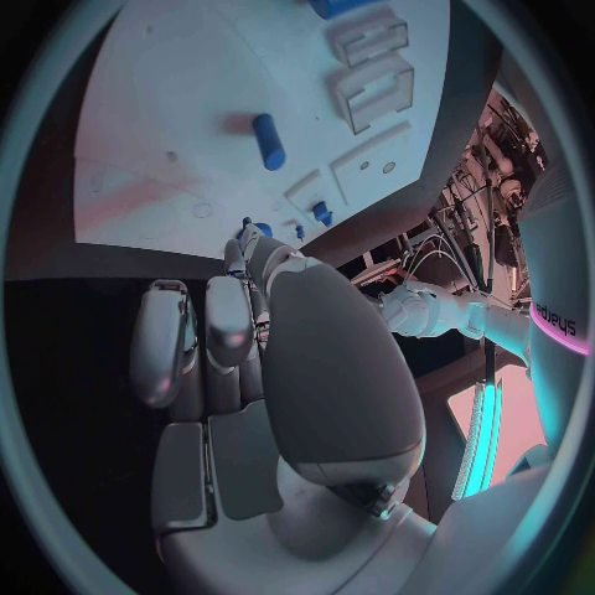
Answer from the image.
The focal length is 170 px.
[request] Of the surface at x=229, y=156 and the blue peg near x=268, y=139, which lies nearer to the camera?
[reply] The blue peg near x=268, y=139 is closest.
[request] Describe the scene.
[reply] A grey robotic hand is near a white surface holding blue pieces, including a cylinder, and some clear box-like parts. On the right are another robot arm, a robot body with a glowing pink band, and a bright cyan light. The background there is cluttered with cables and equipment.
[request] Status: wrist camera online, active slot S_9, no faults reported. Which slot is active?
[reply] The active slot is S_9.
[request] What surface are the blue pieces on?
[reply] A white tabletop
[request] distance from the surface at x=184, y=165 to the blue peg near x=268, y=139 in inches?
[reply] About 3.3 inches.
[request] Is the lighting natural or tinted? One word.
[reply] Tinted
